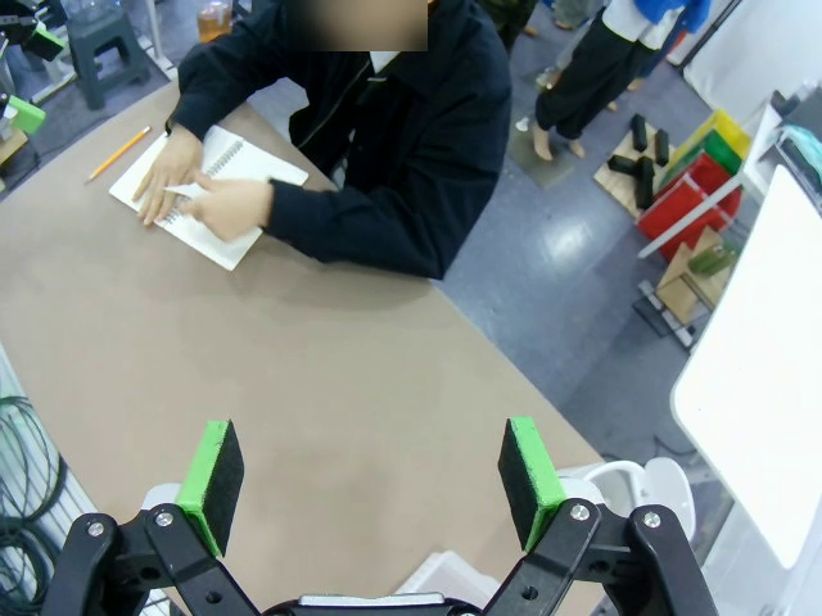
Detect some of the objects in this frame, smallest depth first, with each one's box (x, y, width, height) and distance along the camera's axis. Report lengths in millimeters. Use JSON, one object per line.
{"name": "white plastic chair", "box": [559, 458, 137, 82], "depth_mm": 569}
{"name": "white spiral notebook", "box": [109, 127, 199, 144], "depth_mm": 715}
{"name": "white tabletop", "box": [672, 167, 150, 402], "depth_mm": 803}
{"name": "gray plastic stool", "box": [67, 6, 83, 103], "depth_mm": 1338}
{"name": "wooden board", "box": [656, 227, 76, 98], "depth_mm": 1756}
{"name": "red plastic bin", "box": [637, 153, 104, 108], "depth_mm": 1846}
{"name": "yellow plastic bin", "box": [669, 110, 82, 58], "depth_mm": 1999}
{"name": "wooden board", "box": [593, 123, 72, 96], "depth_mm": 2143}

